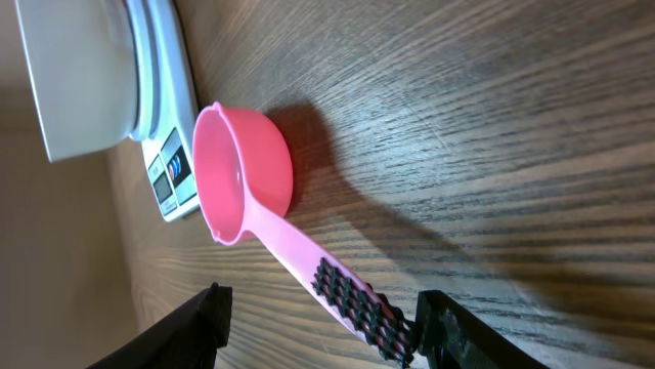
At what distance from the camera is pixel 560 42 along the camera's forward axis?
7.9 centimetres

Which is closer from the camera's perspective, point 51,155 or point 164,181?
point 51,155

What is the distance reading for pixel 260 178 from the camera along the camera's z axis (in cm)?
15.2

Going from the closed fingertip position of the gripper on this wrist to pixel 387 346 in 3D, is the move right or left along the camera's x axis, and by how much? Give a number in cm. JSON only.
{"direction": "right", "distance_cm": 1.9}

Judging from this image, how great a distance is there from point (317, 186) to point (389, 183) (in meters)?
0.045

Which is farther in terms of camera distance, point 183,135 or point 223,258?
point 223,258

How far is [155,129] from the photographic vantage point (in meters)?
0.303

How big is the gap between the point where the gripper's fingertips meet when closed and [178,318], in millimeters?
39

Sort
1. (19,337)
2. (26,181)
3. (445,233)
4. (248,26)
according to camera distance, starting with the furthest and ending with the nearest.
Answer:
(26,181) > (19,337) > (248,26) > (445,233)

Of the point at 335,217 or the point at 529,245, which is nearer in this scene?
the point at 529,245

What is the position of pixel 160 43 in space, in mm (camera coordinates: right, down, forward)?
(-129, -110, 259)

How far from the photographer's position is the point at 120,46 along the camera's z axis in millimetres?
243

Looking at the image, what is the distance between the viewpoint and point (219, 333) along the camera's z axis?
92 mm

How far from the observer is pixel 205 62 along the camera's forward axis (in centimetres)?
25.2

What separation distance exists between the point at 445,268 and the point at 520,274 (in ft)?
0.079

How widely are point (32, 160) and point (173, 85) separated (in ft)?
2.880

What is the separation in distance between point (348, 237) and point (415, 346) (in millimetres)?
62

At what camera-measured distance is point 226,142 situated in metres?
0.186

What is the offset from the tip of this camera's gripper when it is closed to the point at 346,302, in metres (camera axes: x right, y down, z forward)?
(0.008, 0.004, 0.014)

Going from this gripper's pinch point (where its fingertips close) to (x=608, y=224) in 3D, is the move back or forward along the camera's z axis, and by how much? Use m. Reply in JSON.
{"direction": "back", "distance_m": 0.018}

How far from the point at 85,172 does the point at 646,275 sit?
1118 millimetres

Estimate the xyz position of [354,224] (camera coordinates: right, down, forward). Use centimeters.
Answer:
(1.3, 1.8, 14.6)

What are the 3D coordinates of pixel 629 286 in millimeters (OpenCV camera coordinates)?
(70, 23, 75)

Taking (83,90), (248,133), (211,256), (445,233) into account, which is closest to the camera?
(445,233)

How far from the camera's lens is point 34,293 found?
80.9 centimetres

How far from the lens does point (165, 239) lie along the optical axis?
460 mm

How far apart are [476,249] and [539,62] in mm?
56
